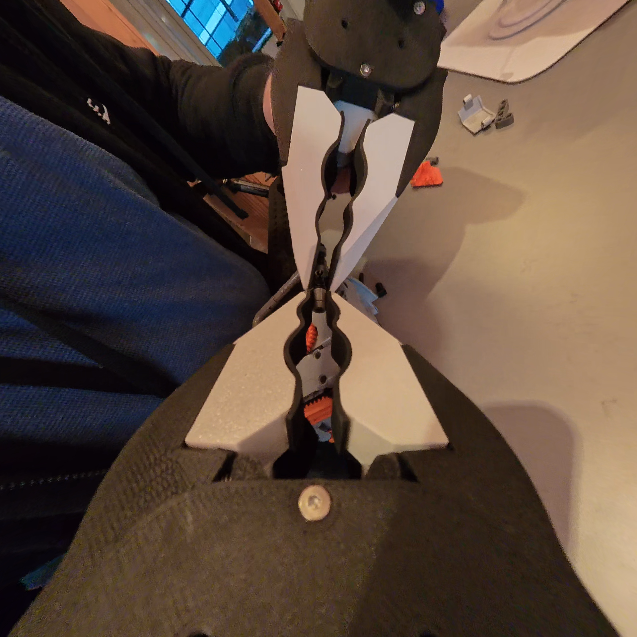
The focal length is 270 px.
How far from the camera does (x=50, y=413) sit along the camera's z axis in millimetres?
161

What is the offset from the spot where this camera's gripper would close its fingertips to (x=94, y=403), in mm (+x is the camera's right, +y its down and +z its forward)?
(-142, 69, 17)

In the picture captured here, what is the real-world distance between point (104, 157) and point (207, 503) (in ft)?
0.82

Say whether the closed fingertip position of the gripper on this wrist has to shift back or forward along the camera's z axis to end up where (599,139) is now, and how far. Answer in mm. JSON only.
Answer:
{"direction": "forward", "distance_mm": 55}

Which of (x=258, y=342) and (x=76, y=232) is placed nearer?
(x=258, y=342)

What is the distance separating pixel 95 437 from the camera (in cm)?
17.5

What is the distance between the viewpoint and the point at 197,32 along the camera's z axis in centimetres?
428.5

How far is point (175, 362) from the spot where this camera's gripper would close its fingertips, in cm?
12.1

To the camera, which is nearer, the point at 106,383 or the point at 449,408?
the point at 449,408

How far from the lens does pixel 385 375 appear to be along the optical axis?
8.2 centimetres

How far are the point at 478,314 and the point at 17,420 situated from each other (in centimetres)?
31.1

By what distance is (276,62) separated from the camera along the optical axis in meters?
0.13

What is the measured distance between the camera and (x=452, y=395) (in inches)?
2.98

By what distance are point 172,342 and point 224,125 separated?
9.72 inches

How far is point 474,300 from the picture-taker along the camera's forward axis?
0.719ft

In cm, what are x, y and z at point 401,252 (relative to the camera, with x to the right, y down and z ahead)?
(9.0, -7.1, 28.9)

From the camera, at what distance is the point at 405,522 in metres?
0.05

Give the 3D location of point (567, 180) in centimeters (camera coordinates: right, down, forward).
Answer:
(19.6, -10.8, 21.1)

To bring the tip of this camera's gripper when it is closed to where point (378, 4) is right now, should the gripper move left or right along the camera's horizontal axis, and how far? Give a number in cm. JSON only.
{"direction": "right", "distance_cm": 2.9}

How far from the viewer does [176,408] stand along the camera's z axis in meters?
0.07

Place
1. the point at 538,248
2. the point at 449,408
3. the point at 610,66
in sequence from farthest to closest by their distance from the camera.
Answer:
the point at 610,66 → the point at 538,248 → the point at 449,408

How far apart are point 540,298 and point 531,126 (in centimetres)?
18.2

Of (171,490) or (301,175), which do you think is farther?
(301,175)

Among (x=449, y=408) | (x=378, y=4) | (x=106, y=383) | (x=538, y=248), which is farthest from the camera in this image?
(x=538, y=248)

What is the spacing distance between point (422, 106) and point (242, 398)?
17.0 centimetres

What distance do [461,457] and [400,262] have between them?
9.81 inches

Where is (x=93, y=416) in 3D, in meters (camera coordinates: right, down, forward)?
(-0.144, 0.063, 0.171)
